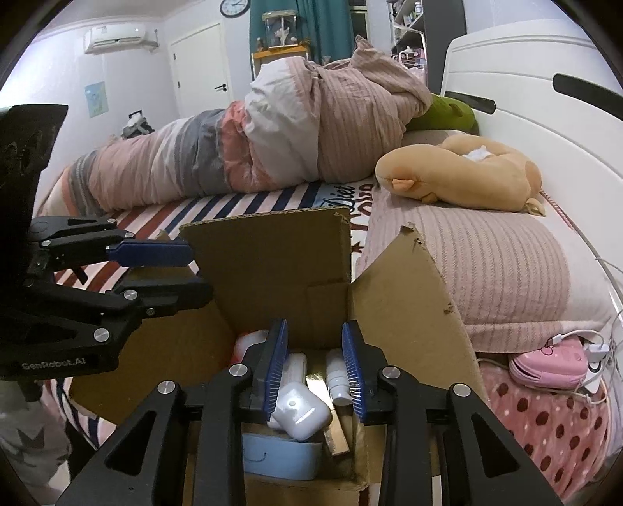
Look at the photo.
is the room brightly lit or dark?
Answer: fairly bright, with soft light
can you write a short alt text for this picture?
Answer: A black gripper reaches over an open cardboard box of small items beside a bed with striped bedding and plush toys.
How far apart are the open cardboard box at (273, 249) and the light blue case at (280, 455) in real space, point to point? Round it. Use a full sentence.
Answer: The real-world distance between the open cardboard box at (273, 249) and the light blue case at (280, 455) is approximately 15 cm.
Please report the distance between the lens and the light blue case at (280, 455). Round it. Use a full sentence.
Answer: The light blue case at (280, 455) has a depth from the camera of 12 cm.
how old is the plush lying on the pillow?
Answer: can't tell from the photo
i need the depth for the white earbud case at (302, 413)
Round it. Use a full sentence.
Answer: The white earbud case at (302, 413) appears at a camera distance of 18 cm.
